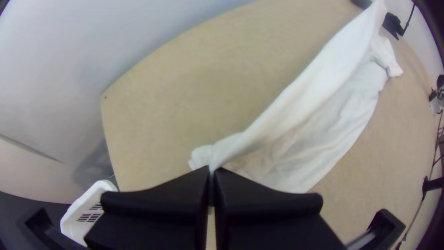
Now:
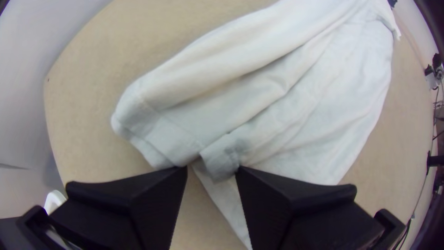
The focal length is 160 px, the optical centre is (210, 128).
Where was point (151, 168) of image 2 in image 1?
[190, 168]
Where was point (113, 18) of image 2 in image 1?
[165, 64]
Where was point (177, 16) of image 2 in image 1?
[212, 75]
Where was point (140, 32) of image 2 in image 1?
[188, 82]
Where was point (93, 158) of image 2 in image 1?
[149, 160]
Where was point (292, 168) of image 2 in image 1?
[272, 177]
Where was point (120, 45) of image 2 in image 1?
[173, 88]
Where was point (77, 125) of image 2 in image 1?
[137, 137]
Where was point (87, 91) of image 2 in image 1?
[147, 116]
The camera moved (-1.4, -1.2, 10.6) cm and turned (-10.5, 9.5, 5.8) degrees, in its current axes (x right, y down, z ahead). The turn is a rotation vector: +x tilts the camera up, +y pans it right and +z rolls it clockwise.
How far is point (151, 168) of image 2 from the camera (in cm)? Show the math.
In image 1: (190, 168)
Lens distortion: too large to triangulate
Estimated depth ≈ 13.5 cm
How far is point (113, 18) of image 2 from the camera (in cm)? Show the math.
In image 1: (165, 64)
Lens distortion: too large to triangulate
Estimated depth ≈ 17.5 cm
